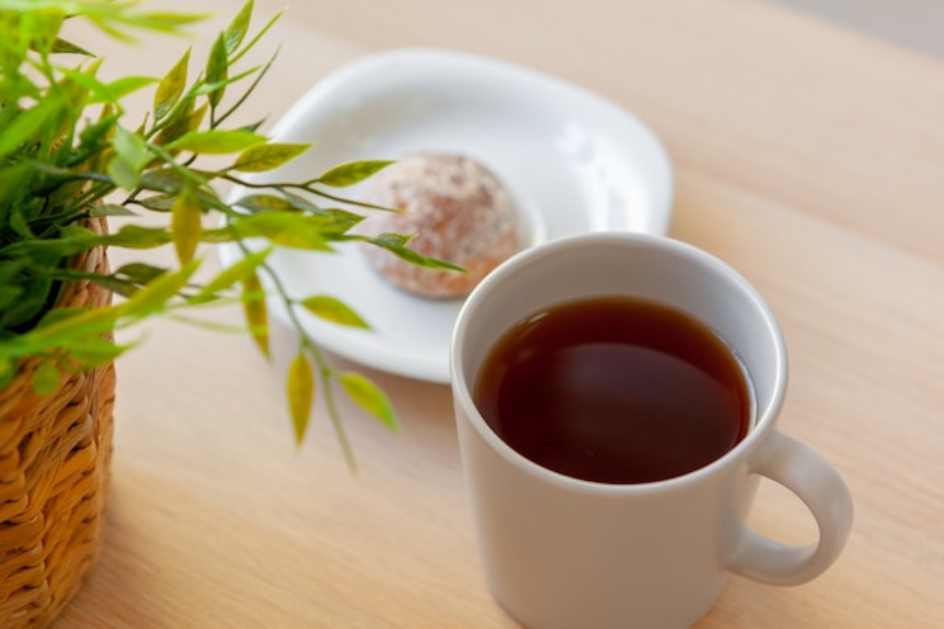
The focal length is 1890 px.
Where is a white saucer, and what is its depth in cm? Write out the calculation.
Location: (483, 125)
Edges: (225, 261), (632, 116)
Size in pixels = √((632 − 225)² + (261 − 116)²) = 432 px
Physical size ≈ 15.7 cm
Distance = focal length × physical size / size in pixels = 1890 × 15.7 / 432 = 68.7 cm
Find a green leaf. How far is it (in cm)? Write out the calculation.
Location: (410, 254)
Edges: (367, 239), (465, 272)
Size in pixels = √((465 − 367)² + (272 − 239)²) = 103 px
Physical size ≈ 2.5 cm
Distance = focal length × physical size / size in pixels = 1890 × 2.5 / 103 = 45.9 cm
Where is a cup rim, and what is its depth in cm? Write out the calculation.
Location: (597, 486)
Edges: (450, 344), (784, 386)
Size in pixels = √((784 − 450)² + (386 − 344)²) = 337 px
Physical size ≈ 8.5 cm
Distance = focal length × physical size / size in pixels = 1890 × 8.5 / 337 = 47.7 cm
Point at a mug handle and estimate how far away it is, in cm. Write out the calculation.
Location: (816, 501)
Edges: (781, 584), (812, 450)
Size in pixels = √((812 − 781)² + (584 − 450)²) = 138 px
Physical size ≈ 3.5 cm
Distance = focal length × physical size / size in pixels = 1890 × 3.5 / 138 = 47.9 cm
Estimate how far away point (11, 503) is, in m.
0.46
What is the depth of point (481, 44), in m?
0.73
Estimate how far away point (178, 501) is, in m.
0.57
